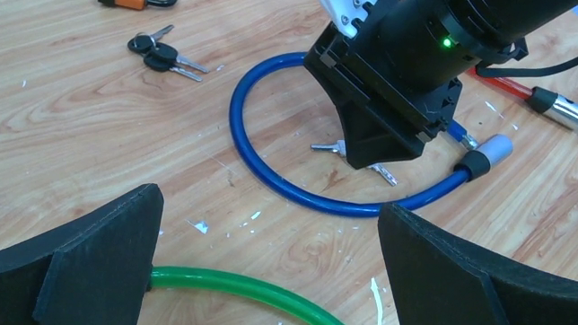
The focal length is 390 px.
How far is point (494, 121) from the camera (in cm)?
39.9
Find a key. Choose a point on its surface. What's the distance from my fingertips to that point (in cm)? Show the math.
Where the fingertips would meet: pixel (265, 208), depth ≈ 14.9 cm
Key: pixel (163, 50), depth ≈ 34.9 cm
Ahead = object depth - fingertip depth = 34.9 - 14.9 = 20.0 cm
Right of the fingertips ≈ -9.2 cm
Down from the fingertips ≈ -11.7 cm
Straight-line distance = √(ahead² + right² + down²) = √(20.0² + (-9.2)² + (-11.7)²) = 24.9 cm
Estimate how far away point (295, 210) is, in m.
0.302
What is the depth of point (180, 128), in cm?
32.2
